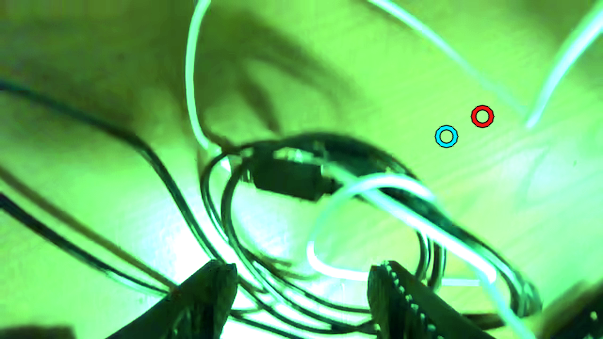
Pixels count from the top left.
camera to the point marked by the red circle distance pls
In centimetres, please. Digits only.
22.2
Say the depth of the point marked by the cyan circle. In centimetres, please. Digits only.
21.2
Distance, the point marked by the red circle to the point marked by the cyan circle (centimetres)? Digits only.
3.7
